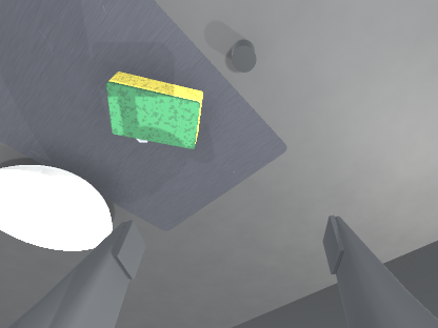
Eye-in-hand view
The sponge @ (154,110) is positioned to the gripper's left.
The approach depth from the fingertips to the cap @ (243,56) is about 21.7cm.
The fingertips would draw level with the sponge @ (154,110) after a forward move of 20.4cm.
